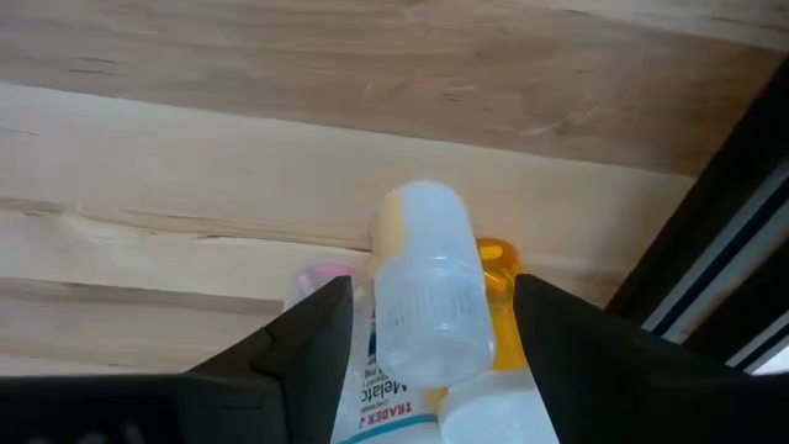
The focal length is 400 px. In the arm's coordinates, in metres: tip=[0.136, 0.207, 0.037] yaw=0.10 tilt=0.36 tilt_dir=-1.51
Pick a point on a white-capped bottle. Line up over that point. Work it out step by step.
White-capped bottle: at (424, 296)
Spot straight below the gripper: (442, 289)
Offset right in the picture ≈ -0.005 m
Offset up in the picture ≈ 0.001 m
Picture right, in the arm's axes = (cos(yaw), sin(yaw)) = (cos(0.10), sin(0.10)) = (0.995, 0.100)
Picture up, in the arm's axes = (-sin(yaw), cos(yaw)) = (-0.100, 0.995)
Move = offset right × picture right + offset up × picture up = -0.005 × (0.995, 0.100) + 0.001 × (-0.100, 0.995) = (-0.005, 0.000) m
New position = tip + move = (0.136, 0.207) + (-0.005, 0.000) = (0.131, 0.207) m
Length of the move = √((-0.005)² + 0.000²) = 0.005 m
Lined up before the move (within 0.02 m)? 0.005 < 0.02, so yes
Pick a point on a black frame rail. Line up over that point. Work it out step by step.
Black frame rail: at (727, 234)
Spot straight below the gripper: (442, 289)
Offset right in the picture ≈ 0.100 m
Offset up in the picture ≈ -0.006 m (as if seen from straight overhead; perspective puts the point's pixel above the landing spot)
Picture right, in the arm's axes = (cos(yaw), sin(yaw)) = (cos(0.10), sin(0.10)) = (0.995, 0.100)
Picture up, in the arm's axes = (-sin(yaw), cos(yaw)) = (-0.100, 0.995)
Move = offset right × picture right + offset up × picture up = 0.100 × (0.995, 0.100) + (-0.006) × (-0.100, 0.995) = (0.100, 0.004) m
New position = tip + move = (0.136, 0.207) + (0.100, 0.004) = (0.236, 0.211) m
Length of the move = √(0.100² + 0.004²) = 0.100 m
Lined up before the move (within 0.02 m)? 0.100 ≥ 0.02, so no
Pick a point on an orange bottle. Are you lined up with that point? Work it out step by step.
Orange bottle: at (501, 262)
Spot straight below the gripper: (442, 289)
Offset right in the picture ≈ 0.026 m
Offset up in the picture ≈ -0.027 m (as if seen from straight overhead; perspective puts the point's pixel above the landing spot)
Picture right, in the arm's axes = (cos(yaw), sin(yaw)) = (cos(0.10), sin(0.10)) = (0.995, 0.100)
Picture up, in the arm's axes = (-sin(yaw), cos(yaw)) = (-0.100, 0.995)
Move = offset right × picture right + offset up × picture up = 0.026 × (0.995, 0.100) + (-0.027) × (-0.100, 0.995) = (0.029, -0.024) m
New position = tip + move = (0.136, 0.207) + (0.029, -0.024) = (0.165, 0.183) m
Length of the move = √(0.029² + (-0.024)²) = 0.038 m
Lined up (within 0.02 m)? 0.038 ≥ 0.02, so no
